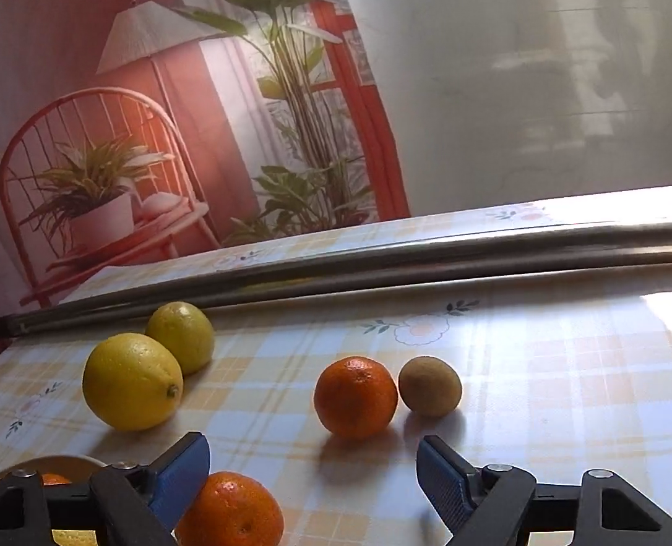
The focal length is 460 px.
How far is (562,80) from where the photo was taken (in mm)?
1104

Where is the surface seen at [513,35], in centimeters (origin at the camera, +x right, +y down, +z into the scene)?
(48.5, -66.7, 108.7)

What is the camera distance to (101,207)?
871mm

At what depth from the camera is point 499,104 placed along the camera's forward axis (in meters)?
1.19

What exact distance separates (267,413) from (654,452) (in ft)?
0.60

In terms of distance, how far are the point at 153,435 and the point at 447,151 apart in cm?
121.9

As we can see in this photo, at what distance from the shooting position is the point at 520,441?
16.5 centimetres

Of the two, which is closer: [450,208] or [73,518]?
[73,518]

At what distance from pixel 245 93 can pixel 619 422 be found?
97.4 centimetres

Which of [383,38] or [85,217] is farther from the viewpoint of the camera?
[383,38]

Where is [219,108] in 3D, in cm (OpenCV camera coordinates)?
(-24.7, -36.4, 94.2)

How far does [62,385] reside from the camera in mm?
330

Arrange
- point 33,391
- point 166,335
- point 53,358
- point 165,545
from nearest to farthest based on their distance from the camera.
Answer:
point 165,545 → point 166,335 → point 33,391 → point 53,358

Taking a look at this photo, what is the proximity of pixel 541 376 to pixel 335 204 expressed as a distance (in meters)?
0.95

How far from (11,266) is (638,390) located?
1044mm

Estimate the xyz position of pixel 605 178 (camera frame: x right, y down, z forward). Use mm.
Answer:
(795, -305, 1188)

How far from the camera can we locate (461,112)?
1229 mm

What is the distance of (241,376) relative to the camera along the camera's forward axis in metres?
0.27

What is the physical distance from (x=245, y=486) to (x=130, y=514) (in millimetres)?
85

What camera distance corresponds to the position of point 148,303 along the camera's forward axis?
0.38 metres

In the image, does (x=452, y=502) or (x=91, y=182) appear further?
(x=91, y=182)

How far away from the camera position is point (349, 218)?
1140 millimetres

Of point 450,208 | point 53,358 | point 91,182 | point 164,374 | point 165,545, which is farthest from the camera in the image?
point 450,208
